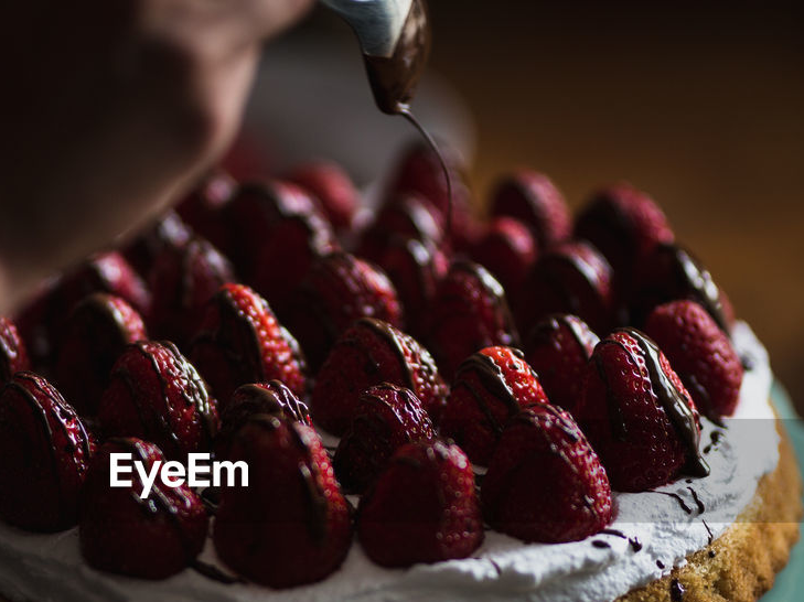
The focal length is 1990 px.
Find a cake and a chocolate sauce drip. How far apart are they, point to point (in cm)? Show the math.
Cake: at (370, 449), depth ≈ 50.5 cm
Chocolate sauce drip: at (672, 404), depth ≈ 51.2 cm
Gap in the image plane ≈ 7.9 cm
Depth gap = 51.2 − 50.5 = 0.7 cm
Distance = √(gap in the image plane² + depth gap²) = √(7.9² + 0.7²) = 7.9 cm
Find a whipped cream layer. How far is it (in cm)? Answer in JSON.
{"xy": [357, 584], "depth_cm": 48.2}
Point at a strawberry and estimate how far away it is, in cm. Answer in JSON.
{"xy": [282, 507], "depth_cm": 47.9}
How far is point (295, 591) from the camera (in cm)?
48.2
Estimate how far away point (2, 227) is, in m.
0.41
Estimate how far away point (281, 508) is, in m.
0.48
